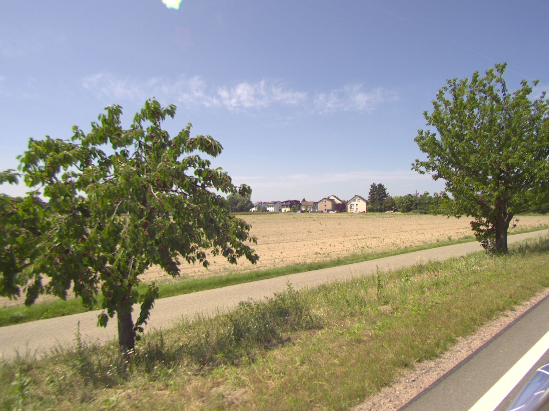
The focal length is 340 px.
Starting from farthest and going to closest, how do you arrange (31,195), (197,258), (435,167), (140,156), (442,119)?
1. (197,258)
2. (435,167)
3. (442,119)
4. (140,156)
5. (31,195)

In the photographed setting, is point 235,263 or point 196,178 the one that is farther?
point 235,263

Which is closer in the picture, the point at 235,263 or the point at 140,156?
the point at 140,156

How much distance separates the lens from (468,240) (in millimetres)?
26149

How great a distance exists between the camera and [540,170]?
11227 millimetres

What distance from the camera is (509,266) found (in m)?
8.69

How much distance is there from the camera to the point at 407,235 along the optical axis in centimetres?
3238

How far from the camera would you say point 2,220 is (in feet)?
12.3

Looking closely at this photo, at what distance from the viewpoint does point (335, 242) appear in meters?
26.3

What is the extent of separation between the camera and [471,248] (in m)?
21.9

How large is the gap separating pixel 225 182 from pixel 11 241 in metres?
2.91

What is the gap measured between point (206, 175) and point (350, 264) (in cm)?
1235

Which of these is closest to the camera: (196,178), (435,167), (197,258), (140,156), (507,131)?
(140,156)

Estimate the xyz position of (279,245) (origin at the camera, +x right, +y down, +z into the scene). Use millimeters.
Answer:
(339, 2772, 24271)

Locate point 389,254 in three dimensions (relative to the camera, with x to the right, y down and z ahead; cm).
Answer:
(644, 265, 1902)

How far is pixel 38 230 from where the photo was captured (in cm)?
439

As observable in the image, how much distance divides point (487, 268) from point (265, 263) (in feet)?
32.8

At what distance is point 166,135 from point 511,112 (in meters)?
13.7

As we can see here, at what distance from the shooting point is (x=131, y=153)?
15.7 ft

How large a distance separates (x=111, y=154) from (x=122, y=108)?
3.44ft

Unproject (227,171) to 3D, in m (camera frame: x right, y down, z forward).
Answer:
(-0.77, -0.54, 5.60)

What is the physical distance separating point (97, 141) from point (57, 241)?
2.24 m

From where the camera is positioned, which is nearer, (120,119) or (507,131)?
(120,119)
